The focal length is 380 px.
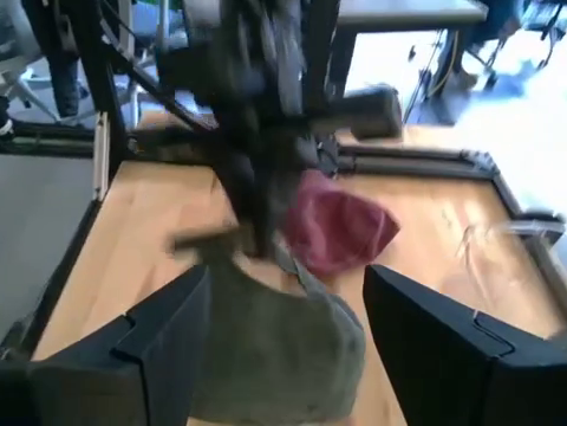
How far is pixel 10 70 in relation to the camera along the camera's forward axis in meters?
2.04

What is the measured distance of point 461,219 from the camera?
0.71 metres

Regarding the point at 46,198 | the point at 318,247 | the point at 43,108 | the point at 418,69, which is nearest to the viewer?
the point at 318,247

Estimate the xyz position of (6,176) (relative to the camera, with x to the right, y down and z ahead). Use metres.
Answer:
(-1.480, -0.193, 1.929)

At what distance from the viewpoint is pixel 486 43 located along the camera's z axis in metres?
2.80

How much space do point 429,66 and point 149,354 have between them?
317.7cm

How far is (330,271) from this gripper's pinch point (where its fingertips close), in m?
0.48

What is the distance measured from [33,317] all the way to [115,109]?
1.223ft

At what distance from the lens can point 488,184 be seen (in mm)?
788

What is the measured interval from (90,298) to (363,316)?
0.39 m

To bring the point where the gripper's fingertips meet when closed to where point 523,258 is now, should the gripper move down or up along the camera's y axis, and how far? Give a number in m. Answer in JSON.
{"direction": "down", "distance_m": 0.056}

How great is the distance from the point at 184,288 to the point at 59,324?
51.6 centimetres

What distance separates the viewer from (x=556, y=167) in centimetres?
228.7

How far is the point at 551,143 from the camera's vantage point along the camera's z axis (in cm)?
245.3

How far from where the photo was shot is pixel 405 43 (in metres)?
3.09

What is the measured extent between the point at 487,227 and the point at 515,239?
0.05 meters

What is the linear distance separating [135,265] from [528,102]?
310.6 centimetres

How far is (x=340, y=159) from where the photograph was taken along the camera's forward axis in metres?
0.78

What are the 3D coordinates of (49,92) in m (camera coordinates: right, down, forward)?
(-1.609, -0.823, 2.500)

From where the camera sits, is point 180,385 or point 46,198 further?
point 46,198

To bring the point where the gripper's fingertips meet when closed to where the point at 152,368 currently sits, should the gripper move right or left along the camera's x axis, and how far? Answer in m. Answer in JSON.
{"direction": "left", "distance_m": 0.024}

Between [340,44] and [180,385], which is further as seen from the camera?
[340,44]

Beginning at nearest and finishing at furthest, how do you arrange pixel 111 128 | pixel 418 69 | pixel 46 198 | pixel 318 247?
pixel 318 247
pixel 111 128
pixel 46 198
pixel 418 69

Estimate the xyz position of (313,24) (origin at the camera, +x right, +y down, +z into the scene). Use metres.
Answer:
(0.043, -0.271, 0.553)

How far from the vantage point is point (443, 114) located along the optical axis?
2597mm

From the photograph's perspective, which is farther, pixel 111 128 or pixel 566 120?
pixel 566 120

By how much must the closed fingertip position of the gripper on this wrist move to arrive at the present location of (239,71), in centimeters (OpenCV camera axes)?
(-2.8, -9.7, 10.0)
